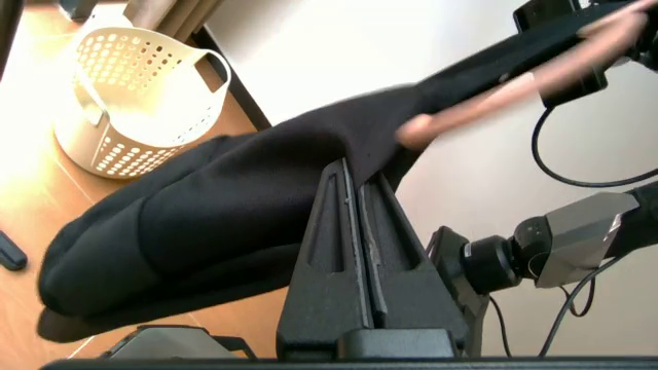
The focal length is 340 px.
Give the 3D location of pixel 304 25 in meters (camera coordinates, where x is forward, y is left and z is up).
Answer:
(1.273, 0.085, 0.618)

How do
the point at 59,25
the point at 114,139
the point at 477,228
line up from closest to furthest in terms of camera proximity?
the point at 114,139
the point at 59,25
the point at 477,228

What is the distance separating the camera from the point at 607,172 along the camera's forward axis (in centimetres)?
106.8

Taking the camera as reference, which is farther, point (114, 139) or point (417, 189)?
point (417, 189)

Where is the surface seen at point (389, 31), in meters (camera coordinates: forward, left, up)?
(1.175, -0.220, 0.548)

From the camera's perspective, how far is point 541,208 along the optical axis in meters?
1.219

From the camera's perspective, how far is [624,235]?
1.347ft

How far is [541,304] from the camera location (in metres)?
1.244

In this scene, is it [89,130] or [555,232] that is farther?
[89,130]

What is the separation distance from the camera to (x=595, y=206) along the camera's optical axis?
0.434 m

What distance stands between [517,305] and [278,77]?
134.1 centimetres

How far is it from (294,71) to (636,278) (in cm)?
139.5

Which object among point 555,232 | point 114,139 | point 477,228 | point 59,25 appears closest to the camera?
point 555,232

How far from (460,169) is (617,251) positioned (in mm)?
888

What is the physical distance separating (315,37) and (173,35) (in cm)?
55.2

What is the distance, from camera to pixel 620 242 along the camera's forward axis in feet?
1.366

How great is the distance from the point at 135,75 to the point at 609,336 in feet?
6.067

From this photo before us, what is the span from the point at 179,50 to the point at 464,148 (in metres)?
1.037

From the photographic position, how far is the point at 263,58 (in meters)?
1.407

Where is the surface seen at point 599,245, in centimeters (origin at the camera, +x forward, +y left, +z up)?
(42.2, -34.9, -7.6)

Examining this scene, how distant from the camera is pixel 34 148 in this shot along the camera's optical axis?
36.19 inches

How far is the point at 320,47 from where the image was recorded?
129.6 cm
